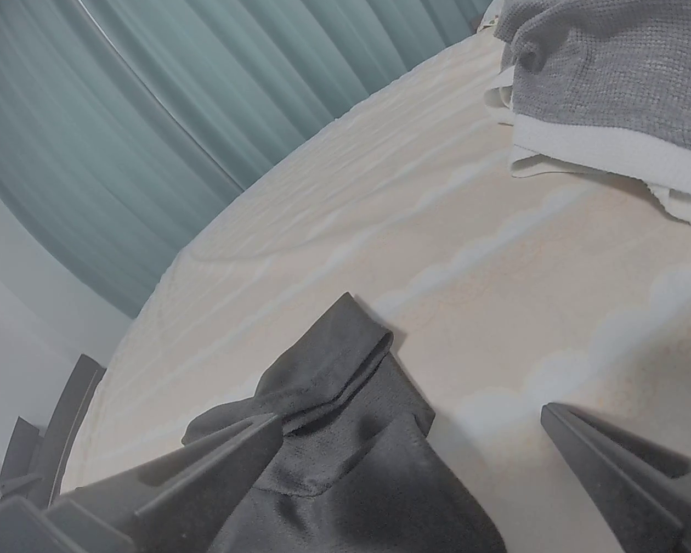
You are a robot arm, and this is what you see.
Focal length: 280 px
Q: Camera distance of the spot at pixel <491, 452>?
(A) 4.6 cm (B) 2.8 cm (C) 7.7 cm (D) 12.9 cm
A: (C) 7.7 cm
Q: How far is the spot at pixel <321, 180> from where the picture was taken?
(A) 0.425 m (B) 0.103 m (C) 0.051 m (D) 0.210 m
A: (A) 0.425 m
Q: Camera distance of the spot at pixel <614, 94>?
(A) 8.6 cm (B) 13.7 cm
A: (A) 8.6 cm
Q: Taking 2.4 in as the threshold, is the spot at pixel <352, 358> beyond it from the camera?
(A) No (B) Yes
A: (B) Yes
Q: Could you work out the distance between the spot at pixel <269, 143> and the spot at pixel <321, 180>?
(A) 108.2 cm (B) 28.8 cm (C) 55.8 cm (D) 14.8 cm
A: (A) 108.2 cm
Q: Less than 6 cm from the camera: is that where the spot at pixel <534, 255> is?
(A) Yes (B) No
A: (B) No
